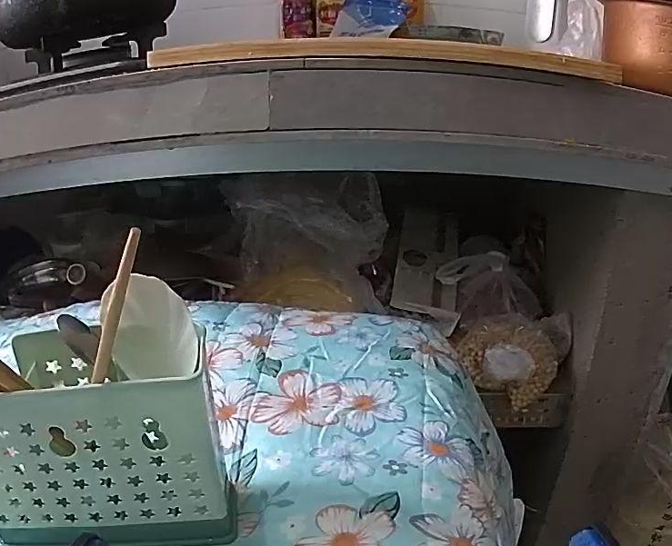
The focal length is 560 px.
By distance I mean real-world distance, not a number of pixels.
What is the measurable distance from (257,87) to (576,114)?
0.298 meters

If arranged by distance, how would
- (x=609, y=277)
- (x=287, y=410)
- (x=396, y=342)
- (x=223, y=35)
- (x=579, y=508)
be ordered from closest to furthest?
(x=287, y=410), (x=396, y=342), (x=609, y=277), (x=579, y=508), (x=223, y=35)

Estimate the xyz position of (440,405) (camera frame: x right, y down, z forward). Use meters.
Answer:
(0.090, 0.112, 0.465)

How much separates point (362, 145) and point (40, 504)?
41.3 cm

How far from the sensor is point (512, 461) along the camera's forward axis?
84.5 centimetres

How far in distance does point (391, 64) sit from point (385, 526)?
38.6cm

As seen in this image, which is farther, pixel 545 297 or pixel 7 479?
pixel 545 297

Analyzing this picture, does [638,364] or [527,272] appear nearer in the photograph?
[638,364]

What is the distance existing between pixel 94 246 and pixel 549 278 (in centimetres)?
78.5

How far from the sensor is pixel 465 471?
0.400 metres

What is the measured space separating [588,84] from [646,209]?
0.180m

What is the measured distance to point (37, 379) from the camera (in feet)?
1.069

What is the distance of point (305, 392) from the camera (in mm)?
464

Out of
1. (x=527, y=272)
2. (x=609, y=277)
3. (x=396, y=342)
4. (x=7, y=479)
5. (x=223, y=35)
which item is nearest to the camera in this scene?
(x=7, y=479)

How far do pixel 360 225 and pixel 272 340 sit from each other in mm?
216

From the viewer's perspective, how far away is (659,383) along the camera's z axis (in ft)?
2.154

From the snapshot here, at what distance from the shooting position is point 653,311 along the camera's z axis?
617 millimetres

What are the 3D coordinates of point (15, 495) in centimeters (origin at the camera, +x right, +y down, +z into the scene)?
(-21.3, 13.7, 30.2)

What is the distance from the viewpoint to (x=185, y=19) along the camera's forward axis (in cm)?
98.7

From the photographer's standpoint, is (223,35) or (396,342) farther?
(223,35)

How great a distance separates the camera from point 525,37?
96.5 centimetres

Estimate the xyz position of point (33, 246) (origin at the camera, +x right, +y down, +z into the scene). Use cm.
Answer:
(-69.6, -8.8, 116.5)

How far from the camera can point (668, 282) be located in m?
0.601
